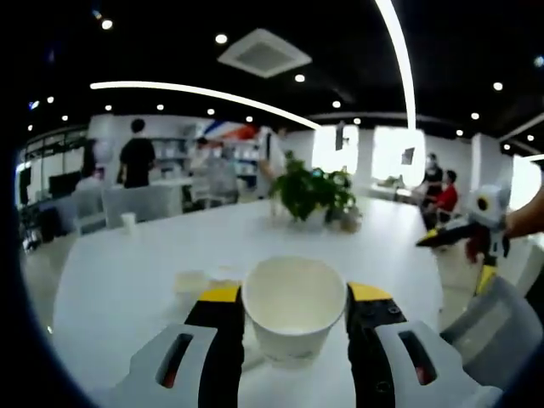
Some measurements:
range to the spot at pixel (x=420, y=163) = 412 cm
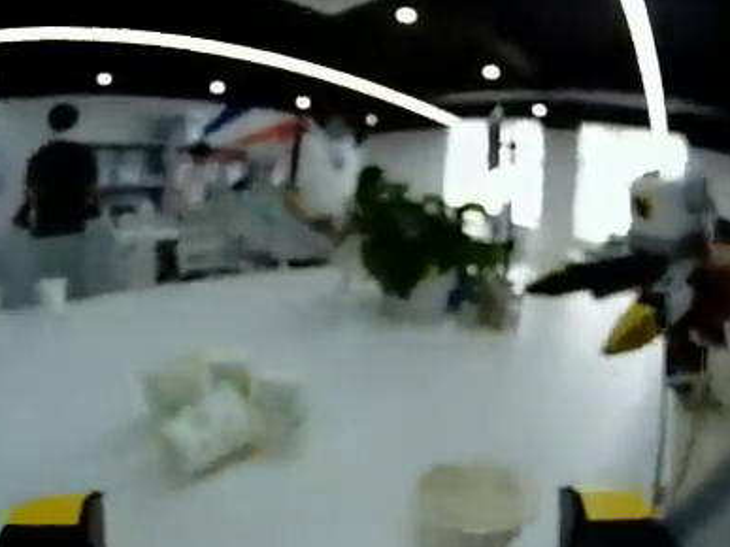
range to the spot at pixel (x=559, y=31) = 291 cm
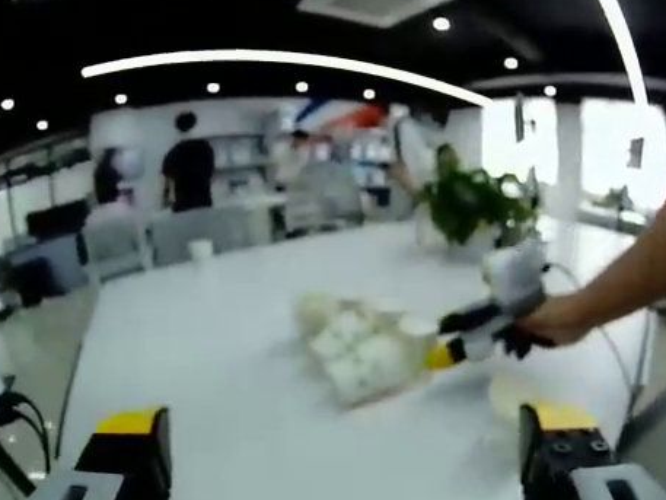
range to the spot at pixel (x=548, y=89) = 384 cm
